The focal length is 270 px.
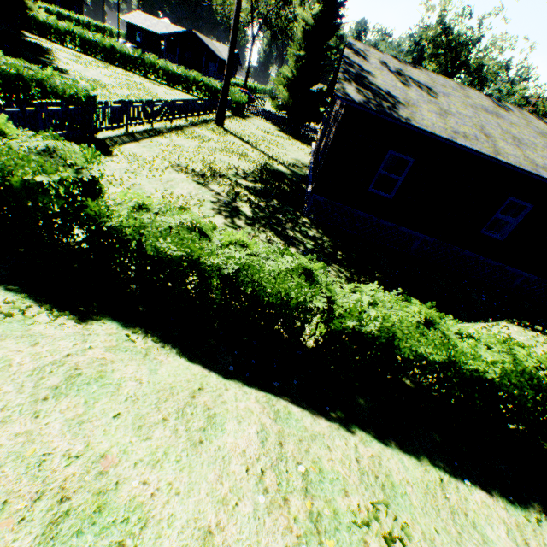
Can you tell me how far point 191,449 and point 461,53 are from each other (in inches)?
2282

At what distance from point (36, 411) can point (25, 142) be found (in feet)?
16.3

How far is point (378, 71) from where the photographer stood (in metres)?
10.7

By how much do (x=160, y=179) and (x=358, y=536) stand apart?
35.8ft

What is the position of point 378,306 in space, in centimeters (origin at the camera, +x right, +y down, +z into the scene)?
(180, 57, 470)

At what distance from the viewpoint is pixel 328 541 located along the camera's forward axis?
7.65 ft

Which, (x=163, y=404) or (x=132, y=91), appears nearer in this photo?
(x=163, y=404)

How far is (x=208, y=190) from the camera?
10.9m

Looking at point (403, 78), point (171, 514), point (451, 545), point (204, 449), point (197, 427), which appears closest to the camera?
point (171, 514)

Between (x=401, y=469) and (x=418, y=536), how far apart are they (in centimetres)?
105

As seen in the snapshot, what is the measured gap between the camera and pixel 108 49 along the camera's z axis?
30500 mm

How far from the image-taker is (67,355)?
10.9 feet

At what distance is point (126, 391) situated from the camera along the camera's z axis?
10.3 ft

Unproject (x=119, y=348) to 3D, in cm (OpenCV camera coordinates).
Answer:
(-221, 107, 392)

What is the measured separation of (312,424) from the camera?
13.7 feet

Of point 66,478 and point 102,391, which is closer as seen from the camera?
point 66,478

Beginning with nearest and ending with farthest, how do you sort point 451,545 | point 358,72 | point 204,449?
point 204,449 → point 451,545 → point 358,72

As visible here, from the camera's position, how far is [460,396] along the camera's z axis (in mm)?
4613

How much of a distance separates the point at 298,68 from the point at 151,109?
19.8 m

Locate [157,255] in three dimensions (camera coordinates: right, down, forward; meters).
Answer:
(-1.97, -0.30, 4.65)

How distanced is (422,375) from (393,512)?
2141mm

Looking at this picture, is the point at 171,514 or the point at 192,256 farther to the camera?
the point at 192,256

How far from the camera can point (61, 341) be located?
3562 millimetres
